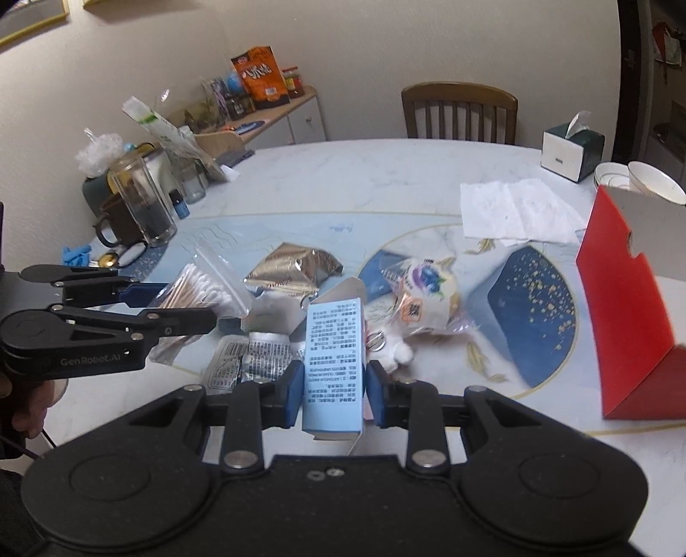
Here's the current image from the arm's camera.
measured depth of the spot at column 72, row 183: 584 mm.
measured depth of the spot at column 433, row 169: 518 mm.
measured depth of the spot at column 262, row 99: 1044 mm.
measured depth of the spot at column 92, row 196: 587 mm.
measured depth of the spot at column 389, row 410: 98 mm.
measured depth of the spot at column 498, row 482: 46 mm.
